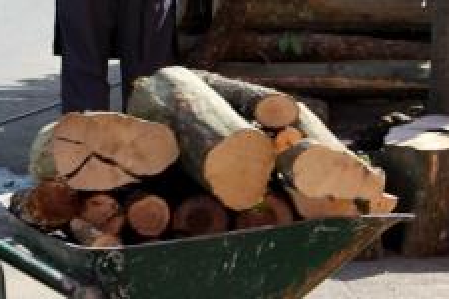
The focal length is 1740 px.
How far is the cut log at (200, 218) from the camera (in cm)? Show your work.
Edge pixels: (171, 217), (230, 217)
True span ≈ 15.2 cm
Apparent span = 230 − 171 = 59 px
Distance from the camera = focal length × true span / apparent span = 1740 × 15.2 / 59 = 448.3 cm
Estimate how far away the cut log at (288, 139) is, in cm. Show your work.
Edge pixels: (275, 150), (303, 132)
True span ≈ 9.1 cm
Apparent span = √((303 − 275)² + (150 − 132)²) = 33 px
Distance from the camera = focal length × true span / apparent span = 1740 × 9.1 / 33 = 479.8 cm
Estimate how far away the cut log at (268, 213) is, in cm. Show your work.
Edge pixels: (234, 220), (294, 213)
True span ≈ 15.5 cm
Apparent span = √((294 − 234)² + (220 − 213)²) = 60 px
Distance from the camera = focal length × true span / apparent span = 1740 × 15.5 / 60 = 449.5 cm
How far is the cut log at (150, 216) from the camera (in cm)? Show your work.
Edge pixels: (124, 216), (171, 216)
True span ≈ 12.0 cm
Apparent span = 171 − 124 = 47 px
Distance from the camera = focal length × true span / apparent span = 1740 × 12.0 / 47 = 444.3 cm
